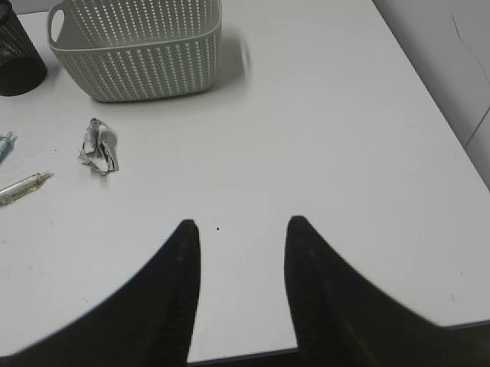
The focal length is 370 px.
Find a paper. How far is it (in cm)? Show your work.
Location: (97, 153)
Edges: (83, 142), (115, 151)
Size in pixels = sqrt((115 - 83)^2 + (151 - 142)^2) = 33 px
Actual size: about 3.8 cm
Distance from the camera = focal length * actual size / size in pixels = 370 * 3.8 / 33 = 42.6 cm
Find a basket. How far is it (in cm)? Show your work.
Location: (126, 50)
Edges: (53, 50), (220, 50)
Size in pixels = 220 - 53 = 167 px
Actual size: about 18.8 cm
Distance from the camera = focal length * actual size / size in pixels = 370 * 18.8 / 167 = 41.7 cm
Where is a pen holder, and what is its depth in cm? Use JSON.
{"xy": [23, 68], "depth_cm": 50.3}
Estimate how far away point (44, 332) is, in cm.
32.4
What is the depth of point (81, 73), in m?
0.445
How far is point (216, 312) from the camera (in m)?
0.325
